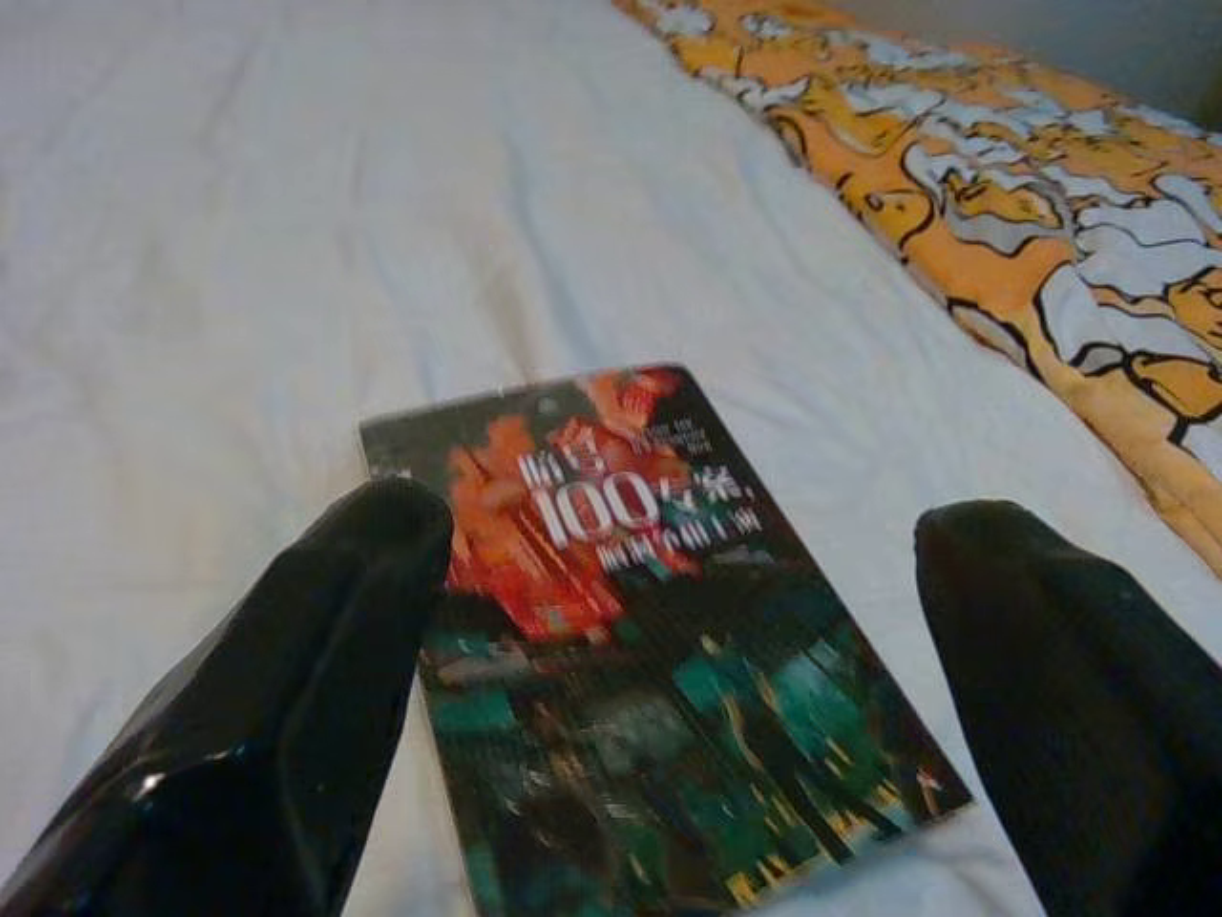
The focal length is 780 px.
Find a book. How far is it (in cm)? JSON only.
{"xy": [673, 726], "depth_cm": 22.5}
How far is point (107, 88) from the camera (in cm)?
52.2
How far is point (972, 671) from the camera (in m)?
0.089
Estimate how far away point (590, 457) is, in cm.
29.3
